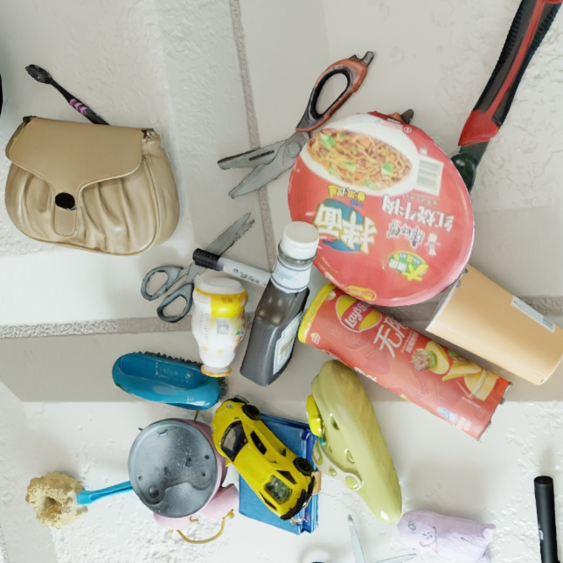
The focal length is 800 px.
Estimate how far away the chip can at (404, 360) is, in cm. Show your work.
Edge pixels: (307, 308), (494, 413)
True size across the line of sight ≈ 22.2 cm
Size in the image = √((494 - 307)² + (413 - 308)²) = 214 px
Depth = focal length × true size / size in the image = 800 × 22.2 / 214 = 83.0 cm
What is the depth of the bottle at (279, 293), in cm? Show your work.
Edge pixels: (306, 223), (258, 385)
True size across the line of sight ≈ 17.6 cm
Size in the image = √((306 - 258)² + (385 - 223)²) = 169 px
Depth = focal length × true size / size in the image = 800 × 17.6 / 169 = 83.3 cm
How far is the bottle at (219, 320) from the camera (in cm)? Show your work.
Edge pixels: (221, 275), (214, 377)
True size across the line of sight ≈ 11.5 cm
Size in the image = √((221 - 214)² + (377 - 275)²) = 102 px
Depth = focal length × true size / size in the image = 800 × 11.5 / 102 = 90.2 cm
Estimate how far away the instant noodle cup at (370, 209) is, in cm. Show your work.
Edge pixels: (381, 113), (381, 306)
True size across the line of sight ≈ 18.9 cm
Size in the image = 306 - 113 = 193 px
Depth = focal length × true size / size in the image = 800 × 18.9 / 193 = 78.3 cm
